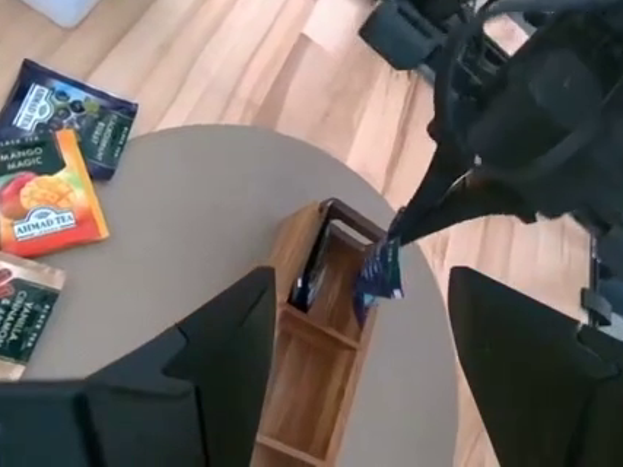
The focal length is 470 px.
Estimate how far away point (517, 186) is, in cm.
18.3
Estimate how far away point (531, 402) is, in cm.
7.3
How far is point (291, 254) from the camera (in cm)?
33.1
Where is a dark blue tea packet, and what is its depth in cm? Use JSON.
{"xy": [53, 102], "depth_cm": 30.9}
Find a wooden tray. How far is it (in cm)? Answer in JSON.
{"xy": [323, 340], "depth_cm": 34.2}
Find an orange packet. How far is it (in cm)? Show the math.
Location: (50, 216)
Opposite edges: (32, 138), (56, 249)
Size in pixels = √((56 − 32)² + (249 − 138)²) = 114 px
True size ≈ 7.4 cm
Depth = focal length × true size / size in pixels = 470 × 7.4 / 114 = 30.5 cm
